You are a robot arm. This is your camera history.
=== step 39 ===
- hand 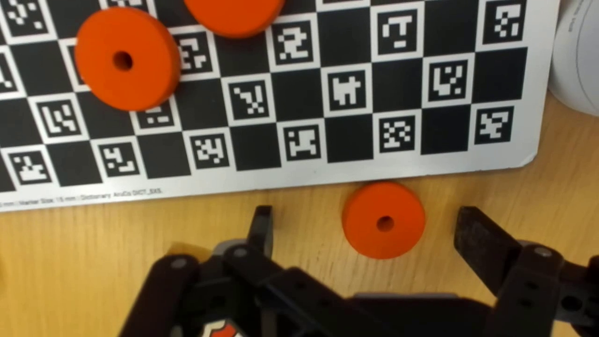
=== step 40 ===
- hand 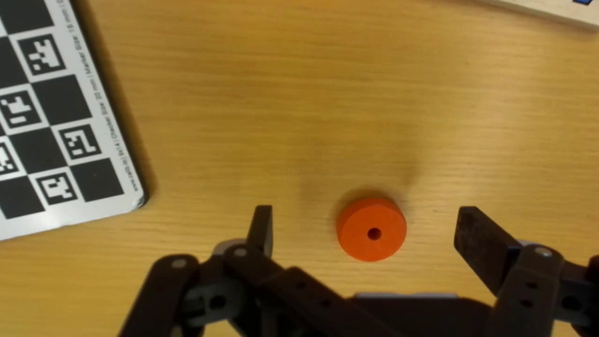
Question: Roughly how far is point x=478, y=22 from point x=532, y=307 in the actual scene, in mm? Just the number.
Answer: 128

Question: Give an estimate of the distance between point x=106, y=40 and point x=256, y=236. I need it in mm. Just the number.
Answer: 115

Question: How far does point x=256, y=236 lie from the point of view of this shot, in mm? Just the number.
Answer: 127

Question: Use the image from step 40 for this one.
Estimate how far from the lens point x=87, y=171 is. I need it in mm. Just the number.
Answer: 169

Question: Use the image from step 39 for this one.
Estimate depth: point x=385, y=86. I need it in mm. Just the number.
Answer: 139

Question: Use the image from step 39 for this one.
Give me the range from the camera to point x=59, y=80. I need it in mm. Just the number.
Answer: 138

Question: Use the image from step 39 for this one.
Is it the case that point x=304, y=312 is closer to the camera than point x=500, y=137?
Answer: Yes

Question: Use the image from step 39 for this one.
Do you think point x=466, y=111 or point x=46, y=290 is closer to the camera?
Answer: point x=466, y=111

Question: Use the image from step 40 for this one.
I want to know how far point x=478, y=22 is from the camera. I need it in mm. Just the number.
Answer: 158

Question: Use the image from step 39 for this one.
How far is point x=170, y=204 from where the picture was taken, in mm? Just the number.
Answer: 164

